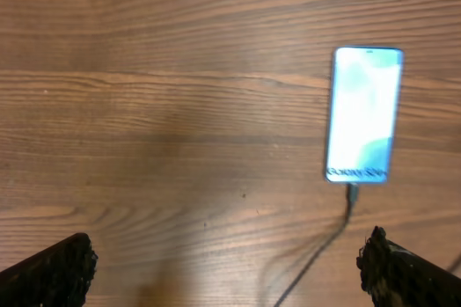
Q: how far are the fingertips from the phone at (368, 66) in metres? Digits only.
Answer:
0.301
